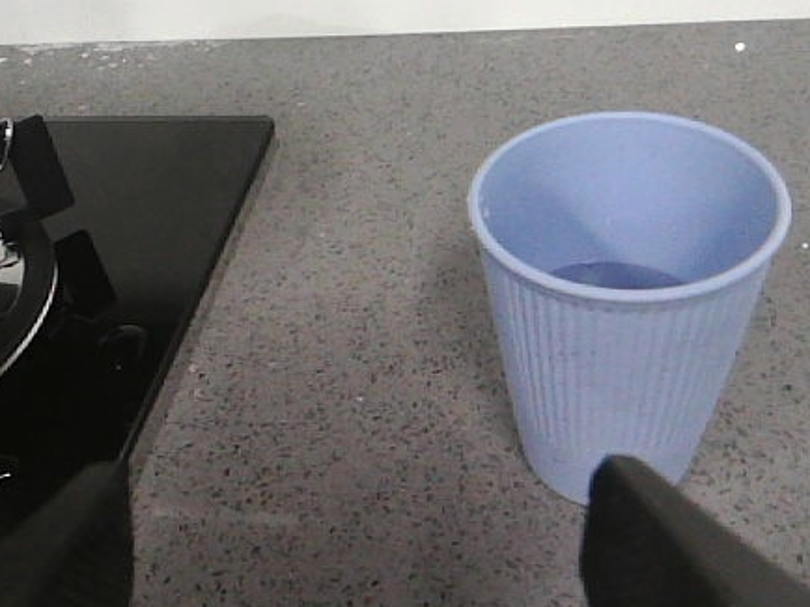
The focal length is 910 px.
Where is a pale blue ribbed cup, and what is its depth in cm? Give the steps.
Pixel: (657, 213)
Endpoints: (608, 112), (688, 468)
Span in pixels = √((688 - 608)² + (468 - 112)²) = 365 px
Real span ≈ 11.3 cm
Depth = focal length · real span / span in pixels = 910 · 11.3 / 365 = 28.2 cm
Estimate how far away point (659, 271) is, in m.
0.29
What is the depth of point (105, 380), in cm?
35.5
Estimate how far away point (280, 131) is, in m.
0.48
